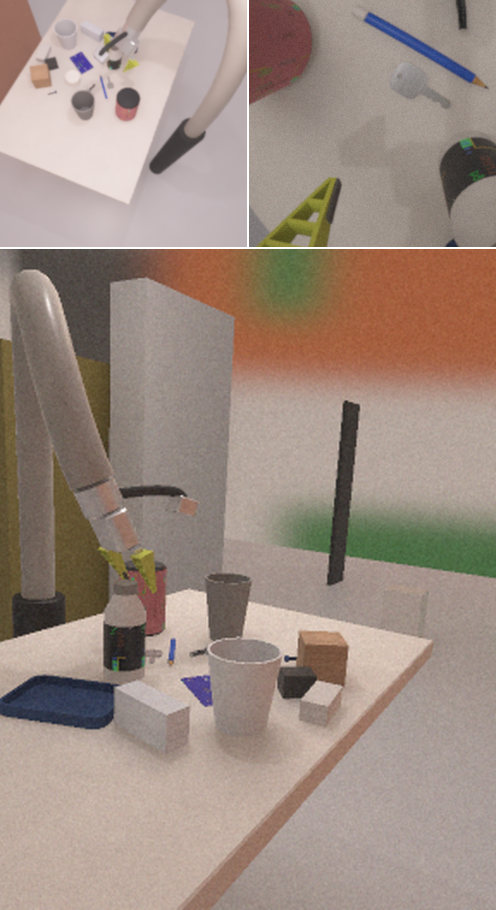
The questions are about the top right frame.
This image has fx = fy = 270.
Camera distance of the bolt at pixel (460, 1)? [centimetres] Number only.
16.5
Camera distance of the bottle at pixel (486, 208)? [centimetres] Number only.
12.0
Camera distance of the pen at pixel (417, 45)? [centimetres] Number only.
18.0
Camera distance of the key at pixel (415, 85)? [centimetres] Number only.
19.4
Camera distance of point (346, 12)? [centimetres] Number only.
18.7
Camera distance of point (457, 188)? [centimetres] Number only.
14.7
